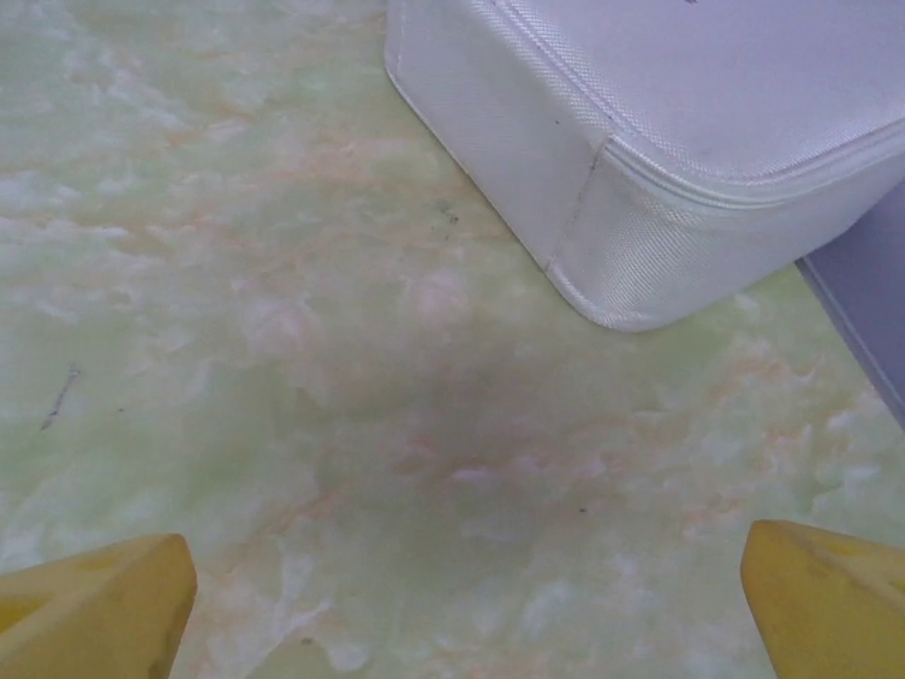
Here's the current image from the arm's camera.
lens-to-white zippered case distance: 19.4 cm
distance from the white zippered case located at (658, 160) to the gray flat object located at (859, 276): 22.3 cm
